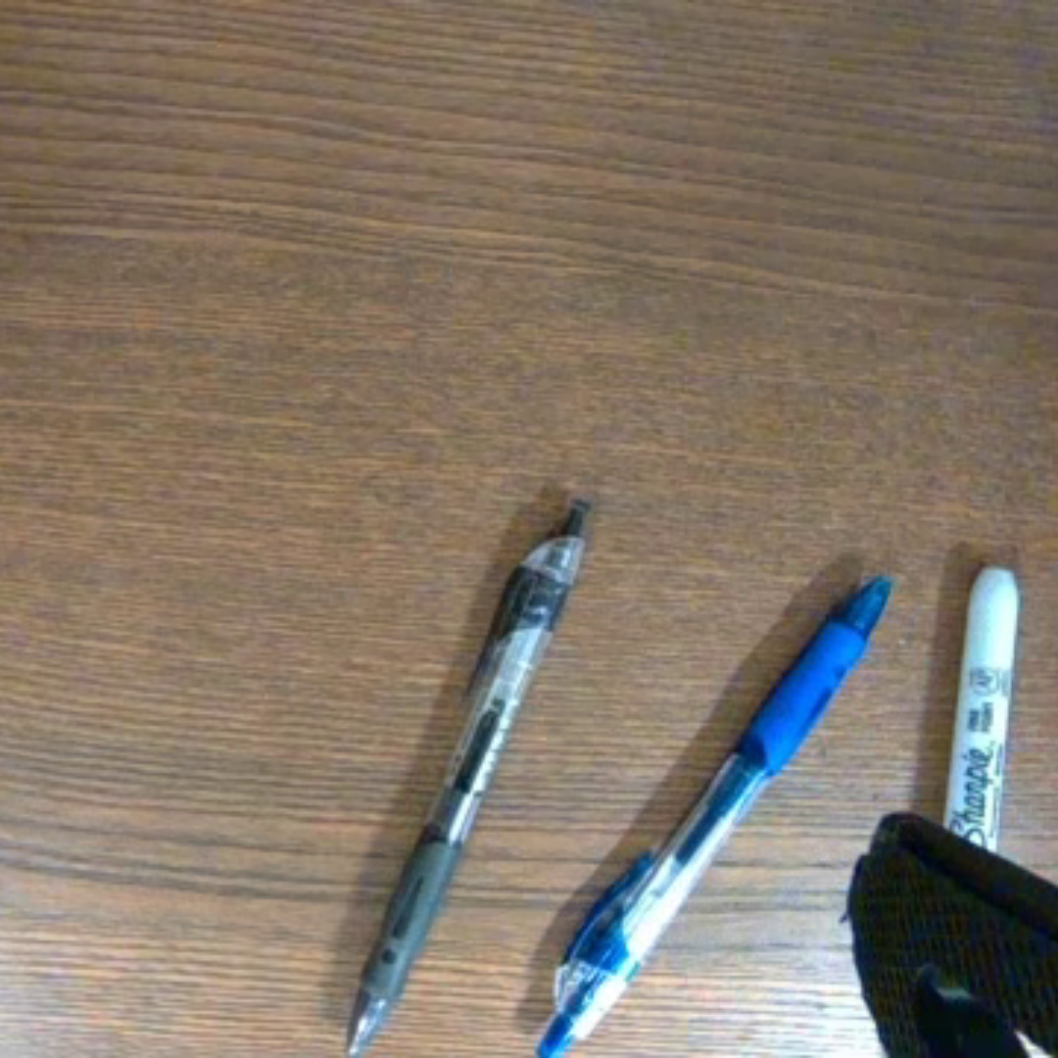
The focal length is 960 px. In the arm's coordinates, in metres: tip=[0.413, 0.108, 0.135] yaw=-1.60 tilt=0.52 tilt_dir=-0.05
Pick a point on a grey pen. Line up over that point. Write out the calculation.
Grey pen: at (477, 747)
Where the gripper would land: (393, 700)
Error right in the picture ≈ 0.020 m
Error up in the picture ≈ -0.010 m
Picture right, in the arm's axes = (cos(yaw), sin(yaw)) = (cos(-1.60), sin(-1.60)) = (-0.029, -1.000)
Picture up, in the arm's axes = (-sin(yaw), cos(yaw)) = (1.000, -0.029)
Move = error right · picture right + error up · picture up = 0.020 · (-0.029, -1.000) + (-0.010) · (1.000, -0.029) = (-0.011, -0.020) m
Goal = tip + move = (0.413, 0.108) + (-0.011, -0.020) = (0.402, 0.088) m
Distance to move = √((-0.011)² + (-0.020)²) = 0.023 m
Already lined up (within 0.02 m)? 0.023 ≥ 0.02, so no
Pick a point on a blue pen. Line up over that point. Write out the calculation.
Blue pen: at (730, 794)
Where the gripper would land: (393, 700)
Error right in the picture ≈ 0.083 m
Error up in the picture ≈ -0.022 m
Picture right, in the arm's axes = (cos(yaw), sin(yaw)) = (cos(-1.60), sin(-1.60)) = (-0.029, -1.000)
Picture up, in the arm's axes = (-sin(yaw), cos(yaw)) = (1.000, -0.029)
Move = error right · picture right + error up · picture up = 0.083 · (-0.029, -1.000) + (-0.022) · (1.000, -0.029) = (-0.024, -0.082) m
Goal = tip + move = (0.413, 0.108) + (-0.024, -0.082) = (0.389, 0.026) m
Distance to move = √((-0.024)² + (-0.082)²) = 0.085 m
Already lined up (within 0.02 m)? 0.085 ≥ 0.02, so no
